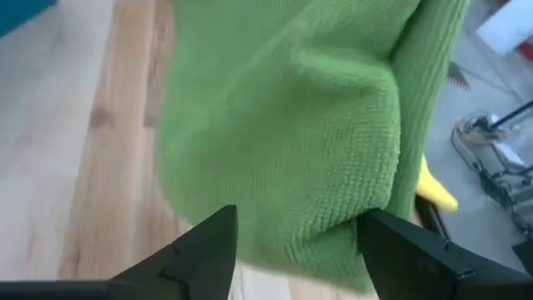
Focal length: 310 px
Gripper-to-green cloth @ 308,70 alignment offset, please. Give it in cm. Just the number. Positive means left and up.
[-0.2, 4.9]
